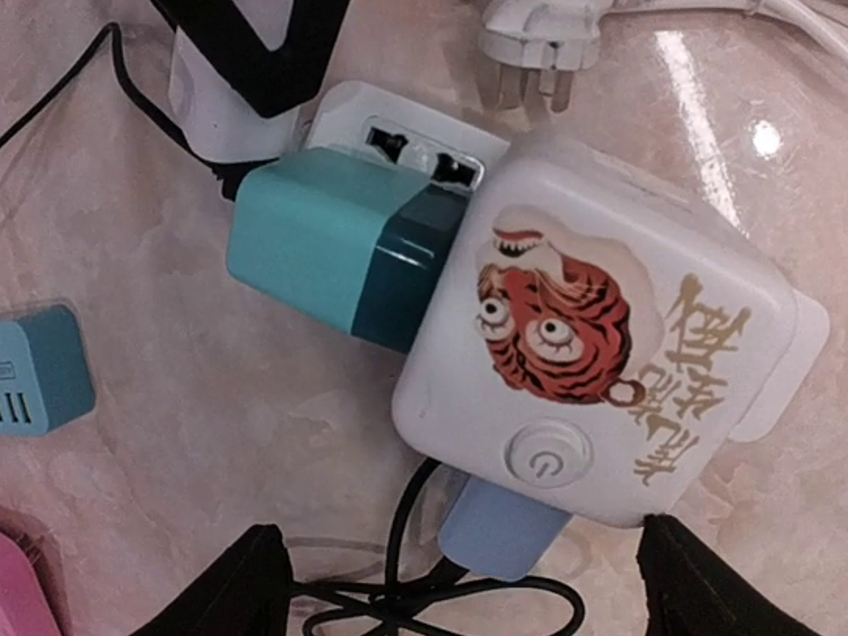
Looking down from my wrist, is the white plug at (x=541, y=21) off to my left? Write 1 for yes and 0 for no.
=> 0
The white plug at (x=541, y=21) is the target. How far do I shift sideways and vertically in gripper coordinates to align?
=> In the gripper's frame, pointing the fingers straight at the white plug at (x=541, y=21) calls for a shift of 0.022 metres right and 0.089 metres up.
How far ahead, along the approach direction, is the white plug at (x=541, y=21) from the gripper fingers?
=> Measured along the approach axis, the fingertips are short of the white plug at (x=541, y=21) by 0.085 metres.
